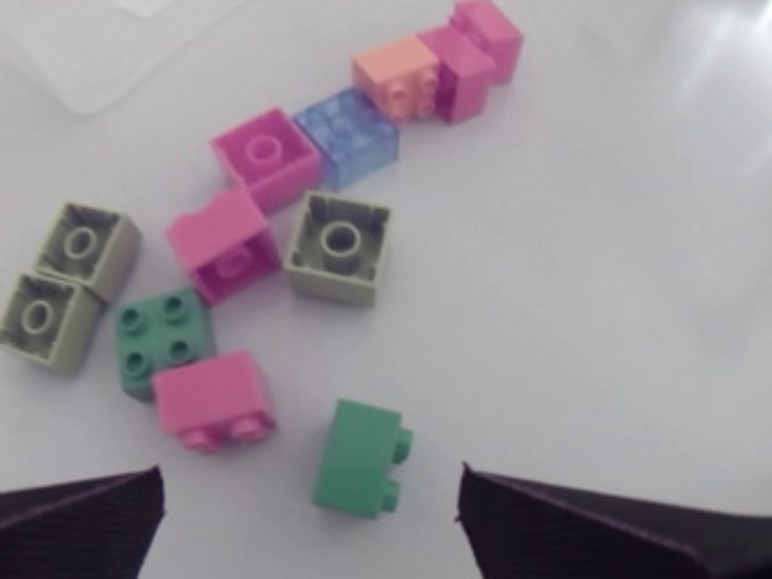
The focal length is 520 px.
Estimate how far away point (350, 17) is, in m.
0.235
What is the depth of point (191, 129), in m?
0.219
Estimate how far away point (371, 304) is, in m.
0.180
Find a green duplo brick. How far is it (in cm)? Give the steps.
Pixel: (361, 458)
Endpoints: (351, 514), (376, 406)
Apparent size = √((376 - 351)² + (514 - 406)²) = 111 px
True size ≈ 3.1 cm
Depth = focal length × true size / apparent size = 520 × 3.1 / 111 = 14.5 cm
